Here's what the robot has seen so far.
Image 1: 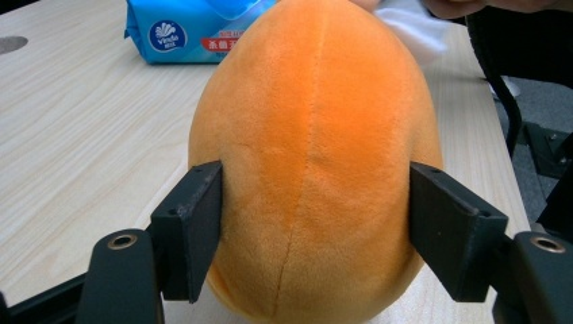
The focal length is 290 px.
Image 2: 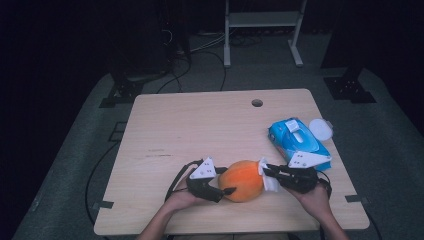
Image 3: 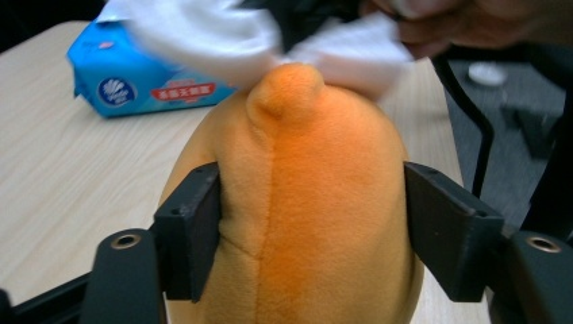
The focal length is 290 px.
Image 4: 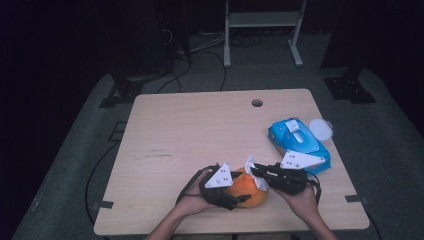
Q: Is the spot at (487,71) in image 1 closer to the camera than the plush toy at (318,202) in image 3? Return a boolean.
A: False
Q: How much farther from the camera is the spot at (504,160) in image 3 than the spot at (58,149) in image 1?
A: 0.838m
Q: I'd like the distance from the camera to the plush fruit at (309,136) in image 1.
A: Approx. 0.081m
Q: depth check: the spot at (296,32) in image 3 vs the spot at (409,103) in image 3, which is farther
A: The spot at (409,103) in image 3
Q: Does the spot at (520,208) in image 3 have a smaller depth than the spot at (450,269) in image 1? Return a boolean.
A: False
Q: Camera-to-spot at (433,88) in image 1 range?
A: Approx. 0.279m
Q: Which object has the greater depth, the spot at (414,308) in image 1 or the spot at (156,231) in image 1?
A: The spot at (414,308) in image 1
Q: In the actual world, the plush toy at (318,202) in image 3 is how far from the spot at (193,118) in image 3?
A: Approx. 0.243m
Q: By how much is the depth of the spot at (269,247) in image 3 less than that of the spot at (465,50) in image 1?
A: 0.258m
